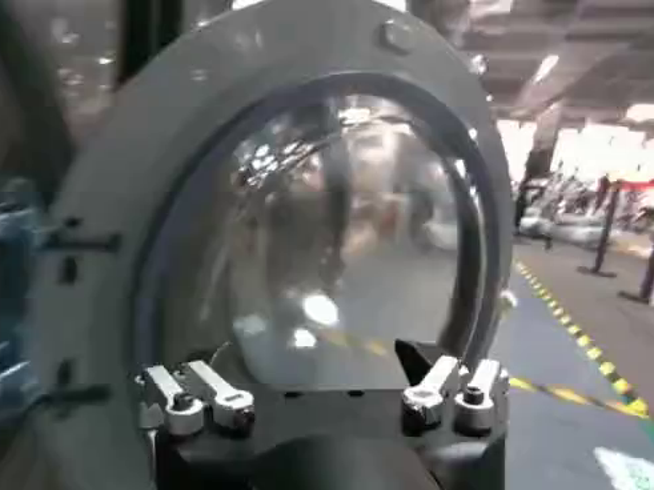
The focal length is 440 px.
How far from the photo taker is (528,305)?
3197mm

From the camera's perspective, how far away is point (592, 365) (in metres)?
2.099

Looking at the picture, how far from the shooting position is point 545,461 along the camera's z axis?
47.24 inches

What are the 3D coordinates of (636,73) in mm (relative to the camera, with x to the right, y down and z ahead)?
(4492, -2495, 6718)

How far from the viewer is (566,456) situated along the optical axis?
4.074 ft

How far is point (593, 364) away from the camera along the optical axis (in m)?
2.126

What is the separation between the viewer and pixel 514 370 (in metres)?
1.850

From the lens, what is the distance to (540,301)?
3.364 m

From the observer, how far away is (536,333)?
8.161ft

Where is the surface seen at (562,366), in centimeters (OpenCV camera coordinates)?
(103.9, 54.0, 200.0)

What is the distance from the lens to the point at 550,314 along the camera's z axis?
298.1 centimetres
